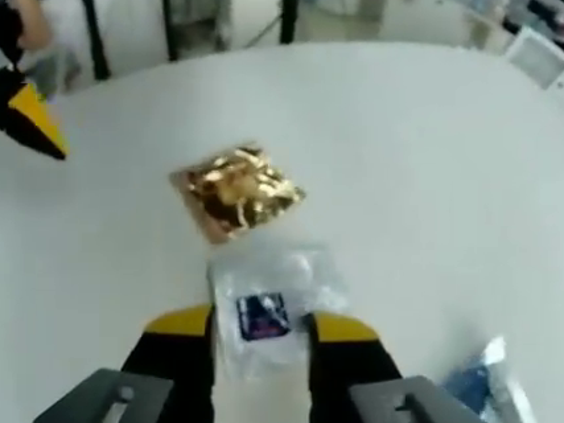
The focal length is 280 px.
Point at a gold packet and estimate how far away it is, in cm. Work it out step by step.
Location: (234, 193)
Edges: (192, 212), (278, 169)
Apparent span = sqrt((278 - 192)**2 + (212 - 169)**2) = 96 px
Actual span ~ 6.1 cm
Depth = focal length * actual span / apparent span = 280 * 6.1 / 96 = 17.8 cm
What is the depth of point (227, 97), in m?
0.243
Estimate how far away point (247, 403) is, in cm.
9.2
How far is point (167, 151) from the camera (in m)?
0.192
